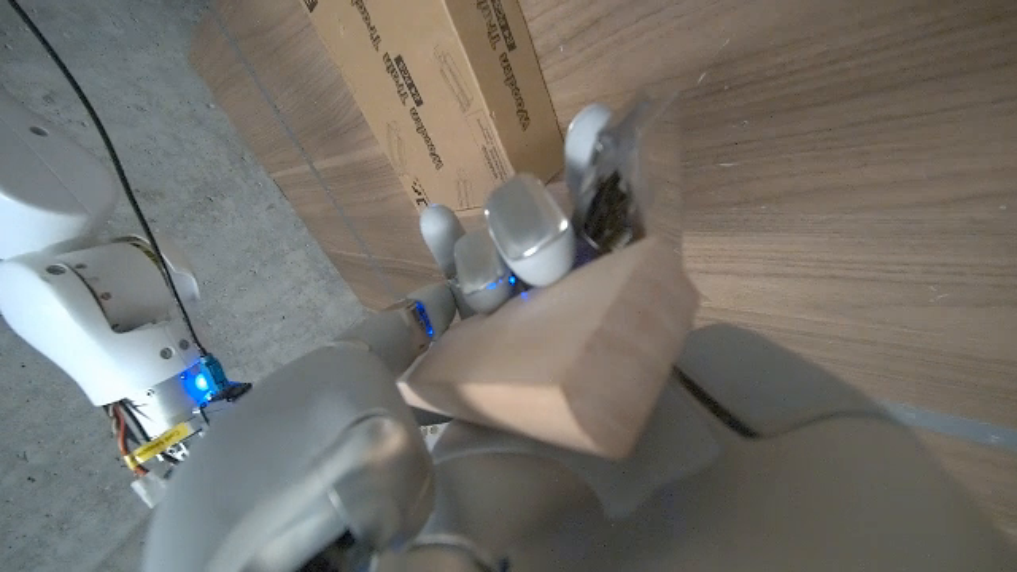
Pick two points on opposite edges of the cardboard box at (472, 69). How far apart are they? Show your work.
True size ~ 14.9 cm
Edge pixels: (365, 114), (531, 45)
Size in pixels = sqrt((531 - 365)**2 + (114 - 45)**2) = 180 px
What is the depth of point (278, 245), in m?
0.779
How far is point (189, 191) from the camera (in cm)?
66.2
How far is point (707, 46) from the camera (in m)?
0.200
